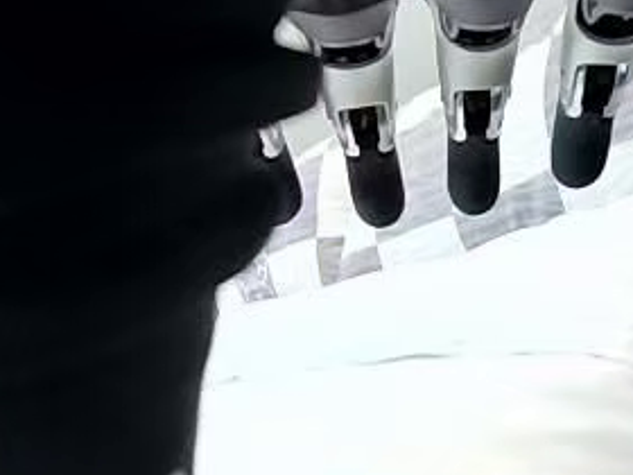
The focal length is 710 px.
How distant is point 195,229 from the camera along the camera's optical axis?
0.06 metres

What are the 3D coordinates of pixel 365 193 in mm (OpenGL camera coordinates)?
(13, 11, -187)

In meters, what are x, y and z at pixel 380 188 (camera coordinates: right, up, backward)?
(0.017, 0.013, -0.187)

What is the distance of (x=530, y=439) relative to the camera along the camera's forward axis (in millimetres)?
311

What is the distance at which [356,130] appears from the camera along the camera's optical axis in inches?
6.86

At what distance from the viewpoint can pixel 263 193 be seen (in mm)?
66

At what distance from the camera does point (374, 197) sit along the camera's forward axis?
0.617 ft

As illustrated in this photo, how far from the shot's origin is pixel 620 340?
34.7 centimetres

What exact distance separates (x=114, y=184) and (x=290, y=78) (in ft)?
0.06

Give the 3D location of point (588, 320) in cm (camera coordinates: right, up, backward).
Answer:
(15.1, -4.5, -37.7)

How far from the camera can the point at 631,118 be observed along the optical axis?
54.6 centimetres

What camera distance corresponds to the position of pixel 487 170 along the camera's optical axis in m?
0.19

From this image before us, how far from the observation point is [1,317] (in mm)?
58
